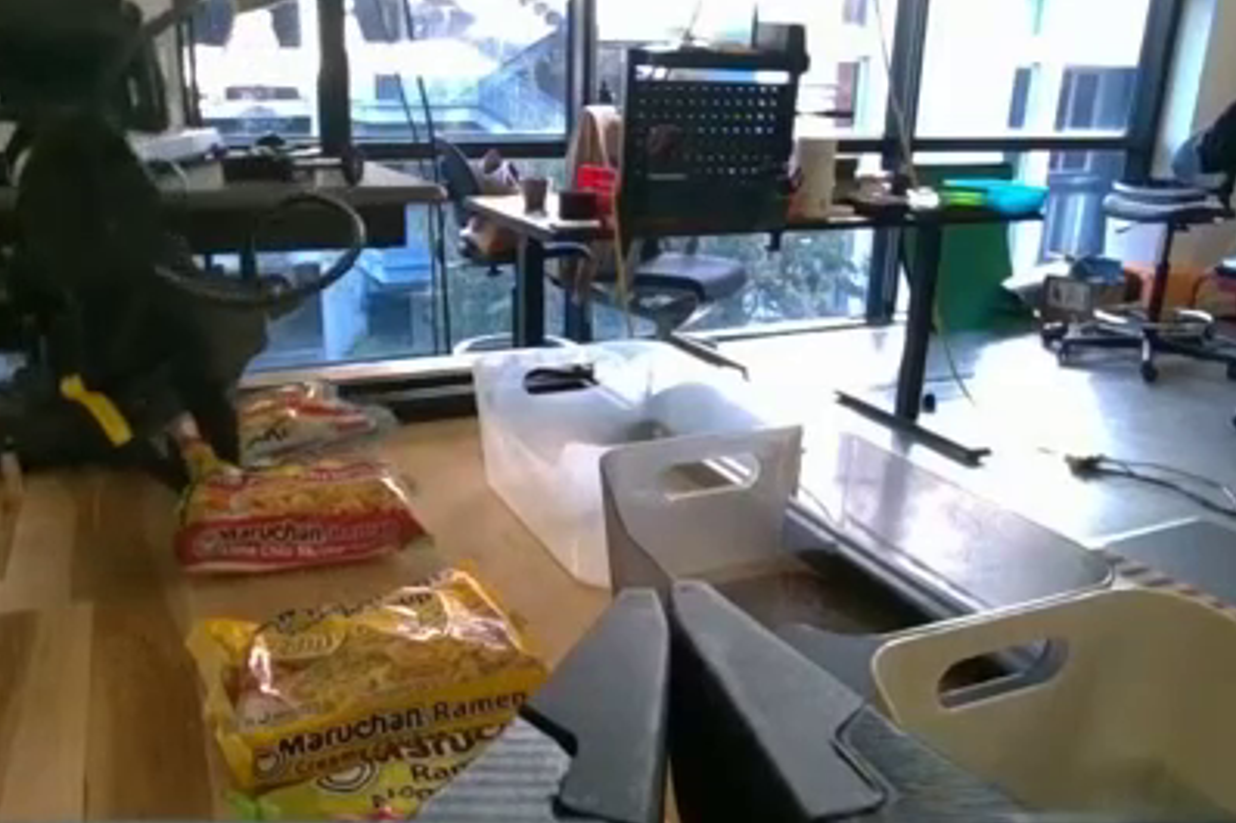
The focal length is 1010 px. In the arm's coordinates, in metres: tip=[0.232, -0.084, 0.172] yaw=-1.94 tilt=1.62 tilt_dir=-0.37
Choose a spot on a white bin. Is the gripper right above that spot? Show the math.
White bin: at (1178, 715)
Spot straight below the gripper: below the image
Offset right in the image ≈ 0.205 m
Offset up in the image ≈ 0.210 m
Image right, in the arm's axes = (cos(yaw), sin(yaw)) = (cos(-1.94), sin(-1.94)) = (-0.361, -0.933)
Image up, in the arm's axes = (-sin(yaw), cos(yaw)) = (0.933, -0.361)
Move = offset right · image right + offset up · image up = 0.205 · (-0.361, -0.933) + 0.210 · (0.933, -0.361) = (0.122, -0.267) m
New position = tip + move = (0.232, -0.084) + (0.122, -0.267) = (0.354, -0.351) m
Distance to move = √(0.122² + (-0.267)²) = 0.294 m
Lined up (within 0.02 m)? 0.294 ≥ 0.02, so no
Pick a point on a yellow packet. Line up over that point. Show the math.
Yellow packet: at (336, 681)
Spot straight below the gripper: below the image
Offset right in the image ≈ -0.097 m
Offset up in the image ≈ 0.242 m
Image right, in the arm's axes = (cos(yaw), sin(yaw)) = (cos(-1.94), sin(-1.94)) = (-0.361, -0.933)
Image up, in the arm's axes = (-sin(yaw), cos(yaw)) = (0.933, -0.361)
Move = offset right · image right + offset up · image up = -0.097 · (-0.361, -0.933) + 0.242 · (0.933, -0.361) = (0.261, 0.003) m
New position = tip + move = (0.232, -0.084) + (0.261, 0.003) = (0.493, -0.081) m
Distance to move = √(0.261² + 0.003²) = 0.261 m
Lined up already (within 0.02 m)? 0.261 ≥ 0.02, so no
